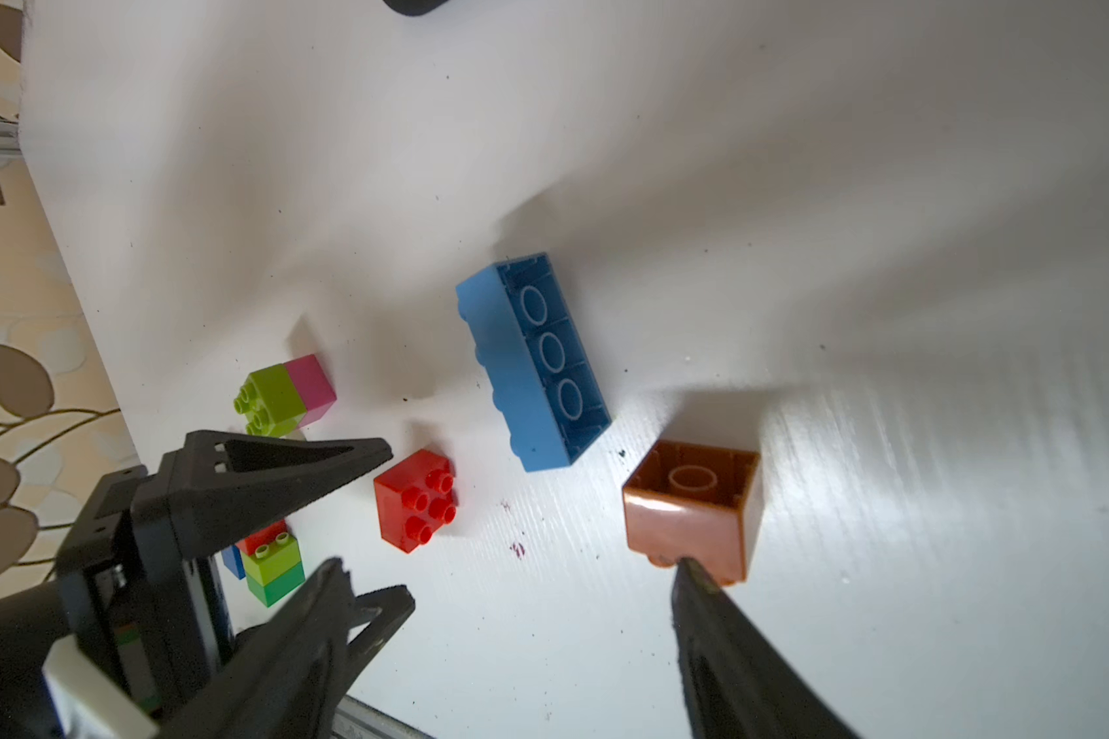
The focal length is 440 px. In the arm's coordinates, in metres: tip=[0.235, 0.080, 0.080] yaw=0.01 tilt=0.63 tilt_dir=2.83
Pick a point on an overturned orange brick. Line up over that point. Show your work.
Overturned orange brick: at (689, 504)
Spot straight below the gripper: (626, 447)
Offset right in the image ≈ 0.027 m
Offset up in the image ≈ 0.006 m, ignoring height (the point only appears below the landing spot because of the viewpoint)
Image right, in the arm's axes = (cos(yaw), sin(yaw)) = (cos(0.01), sin(0.01)) = (1.000, 0.010)
Image up, in the arm's axes = (-sin(yaw), cos(yaw)) = (-0.010, 1.000)
Move = offset right × image right + offset up × image up = 0.027 × (1.000, 0.010) + 0.006 × (-0.010, 1.000) = (0.027, 0.006) m
Goal = tip + move = (0.235, 0.080) + (0.027, 0.006) = (0.262, 0.086) m
Distance to move = √(0.027² + 0.006²) = 0.028 m
Already lined up (within 0.02 m)? 0.028 ≥ 0.02, so no
